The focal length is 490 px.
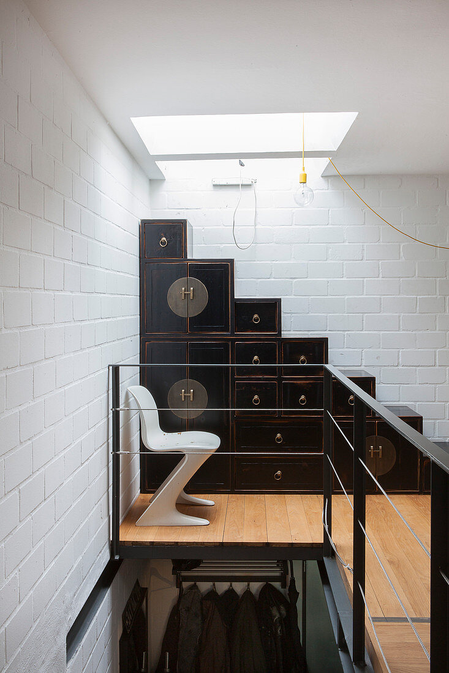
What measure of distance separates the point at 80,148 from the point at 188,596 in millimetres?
2941

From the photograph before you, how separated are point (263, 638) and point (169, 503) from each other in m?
1.18

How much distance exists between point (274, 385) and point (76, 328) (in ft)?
5.12

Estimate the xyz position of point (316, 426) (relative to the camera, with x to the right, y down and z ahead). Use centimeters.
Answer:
(62, 61, 334)

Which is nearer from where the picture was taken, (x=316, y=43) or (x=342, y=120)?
(x=316, y=43)

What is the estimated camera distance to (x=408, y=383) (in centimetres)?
368

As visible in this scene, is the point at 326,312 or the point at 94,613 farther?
the point at 326,312

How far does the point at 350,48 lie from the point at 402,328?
88.6 inches

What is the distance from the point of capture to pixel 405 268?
12.0 feet

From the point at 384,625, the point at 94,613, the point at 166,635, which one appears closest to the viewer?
the point at 384,625

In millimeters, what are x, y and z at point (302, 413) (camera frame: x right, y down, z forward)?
(531, 520, 3328)

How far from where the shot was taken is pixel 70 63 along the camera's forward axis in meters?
2.02

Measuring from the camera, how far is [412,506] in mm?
3197

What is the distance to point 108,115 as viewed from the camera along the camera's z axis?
2.53 metres

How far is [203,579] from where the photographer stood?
3.46 meters

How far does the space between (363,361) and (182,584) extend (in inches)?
81.6

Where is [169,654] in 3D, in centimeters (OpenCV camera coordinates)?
(-37, 213, 329)

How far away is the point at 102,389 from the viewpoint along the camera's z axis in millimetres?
2570

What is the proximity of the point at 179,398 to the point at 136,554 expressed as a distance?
1.00 m

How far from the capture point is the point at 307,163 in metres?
3.67

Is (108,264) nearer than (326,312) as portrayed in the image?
Yes

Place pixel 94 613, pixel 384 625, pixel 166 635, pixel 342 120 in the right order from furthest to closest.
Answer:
pixel 166 635 → pixel 342 120 → pixel 94 613 → pixel 384 625

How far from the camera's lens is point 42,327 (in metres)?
1.80
